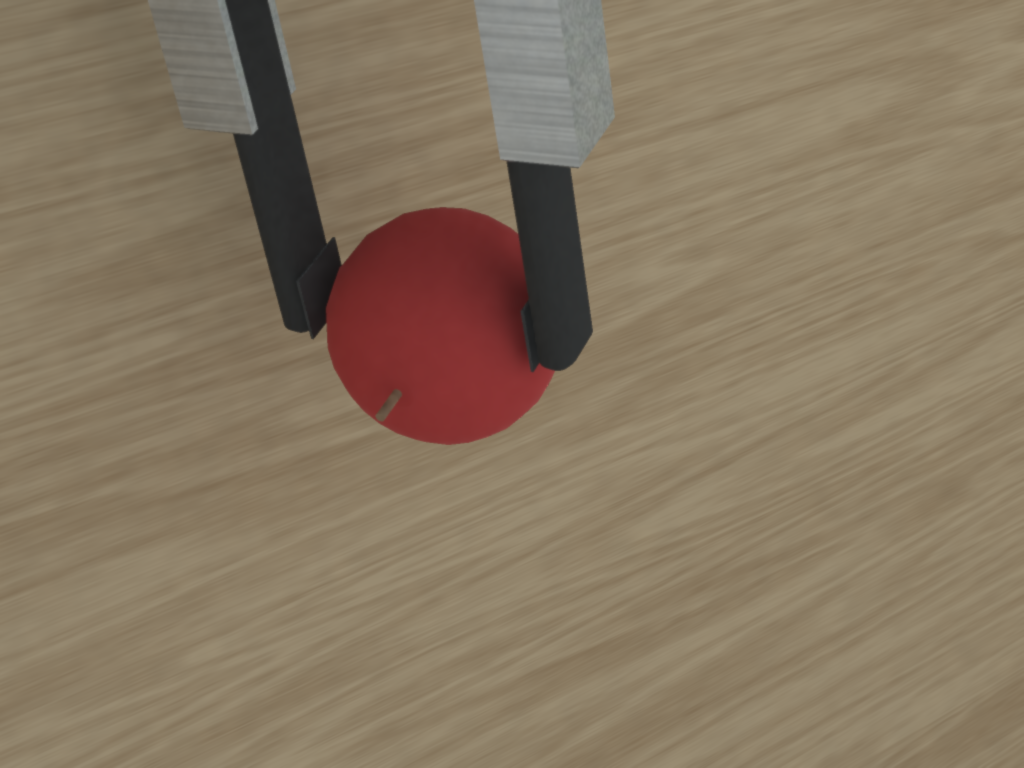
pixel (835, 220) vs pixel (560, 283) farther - Pixel (835, 220).
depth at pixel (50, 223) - 46.5 centimeters.
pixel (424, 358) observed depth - 44.7 centimeters.
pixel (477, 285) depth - 44.7 centimeters.
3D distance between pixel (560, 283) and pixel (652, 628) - 29.3 centimeters.
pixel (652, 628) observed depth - 69.7 centimeters.
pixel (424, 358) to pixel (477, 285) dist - 2.3 centimeters.
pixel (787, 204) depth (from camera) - 64.6 centimeters.
